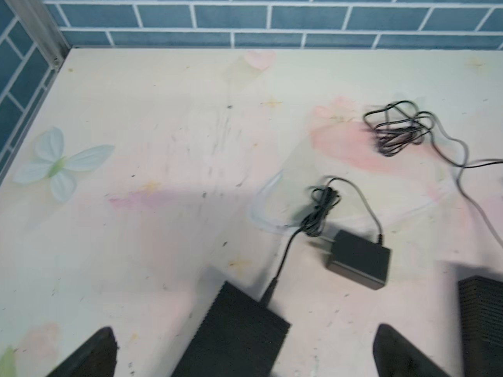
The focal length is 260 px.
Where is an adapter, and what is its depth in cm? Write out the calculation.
Location: (359, 258)
Edges: (353, 280), (367, 240)
Apparent span = sqrt((367 - 353)^2 + (280 - 240)^2) = 42 px
Actual span: about 3.8 cm
Distance = focal length * actual span / apparent span = 260 * 3.8 / 42 = 23.5 cm
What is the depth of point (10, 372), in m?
0.23
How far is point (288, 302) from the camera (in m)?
0.25
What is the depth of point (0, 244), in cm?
28.2
